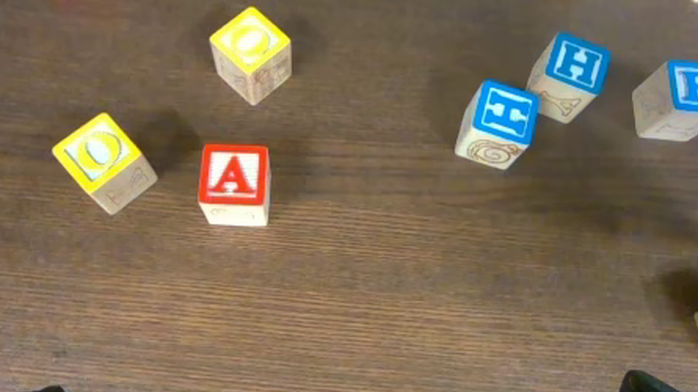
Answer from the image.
From the image, the width of the block at (99, 154) is estimated at forty-one millimetres.
In camera coordinates, the block at (99, 154) has a depth of two hundred thirty-five millimetres.
